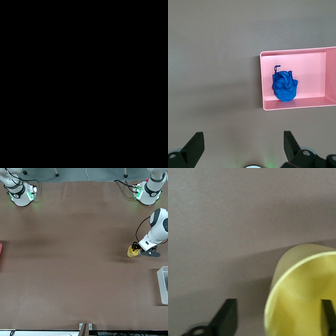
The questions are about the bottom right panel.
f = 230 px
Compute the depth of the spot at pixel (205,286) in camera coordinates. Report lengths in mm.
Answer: The depth is 211 mm.
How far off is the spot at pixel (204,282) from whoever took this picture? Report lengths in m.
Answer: The depth is 0.210 m.
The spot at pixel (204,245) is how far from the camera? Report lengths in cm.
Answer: Looks like 20.4 cm.
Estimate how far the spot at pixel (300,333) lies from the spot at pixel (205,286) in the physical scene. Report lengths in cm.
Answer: Looks like 9.3 cm.
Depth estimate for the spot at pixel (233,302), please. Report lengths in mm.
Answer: Looks like 160 mm.
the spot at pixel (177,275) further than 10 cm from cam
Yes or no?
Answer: yes
